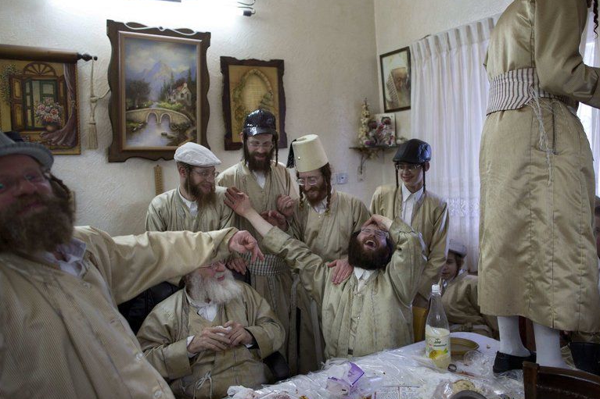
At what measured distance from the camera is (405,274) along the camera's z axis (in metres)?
2.66

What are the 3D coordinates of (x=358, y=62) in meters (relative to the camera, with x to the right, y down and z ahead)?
(0.65, -1.51, 5.33)

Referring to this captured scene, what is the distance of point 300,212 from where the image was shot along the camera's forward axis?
11.5 ft

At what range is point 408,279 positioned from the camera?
2664 millimetres

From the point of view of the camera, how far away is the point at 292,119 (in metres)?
4.99

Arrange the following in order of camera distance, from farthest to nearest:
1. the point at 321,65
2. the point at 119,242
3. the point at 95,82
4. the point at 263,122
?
the point at 321,65 → the point at 95,82 → the point at 263,122 → the point at 119,242

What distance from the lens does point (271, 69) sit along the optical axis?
481 cm

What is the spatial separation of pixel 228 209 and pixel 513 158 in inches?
81.9

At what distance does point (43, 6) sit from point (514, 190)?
3.81m

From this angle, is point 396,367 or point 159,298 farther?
point 159,298

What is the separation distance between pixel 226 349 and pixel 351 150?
3084 mm

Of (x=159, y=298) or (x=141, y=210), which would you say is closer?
(x=159, y=298)

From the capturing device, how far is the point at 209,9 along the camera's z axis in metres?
4.52

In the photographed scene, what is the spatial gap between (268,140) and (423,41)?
2.12 metres

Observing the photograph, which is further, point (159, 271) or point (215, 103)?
point (215, 103)

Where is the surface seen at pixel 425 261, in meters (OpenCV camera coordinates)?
(0.72, 0.35, 2.78)

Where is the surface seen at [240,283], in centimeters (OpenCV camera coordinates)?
(-36, 51, 304)

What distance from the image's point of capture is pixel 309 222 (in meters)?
3.43

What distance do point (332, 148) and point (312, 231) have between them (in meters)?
1.99

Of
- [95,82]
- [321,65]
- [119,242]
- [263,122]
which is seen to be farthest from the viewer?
[321,65]

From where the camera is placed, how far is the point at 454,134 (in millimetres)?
4412

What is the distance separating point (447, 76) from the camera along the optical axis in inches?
175

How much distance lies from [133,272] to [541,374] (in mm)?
1536
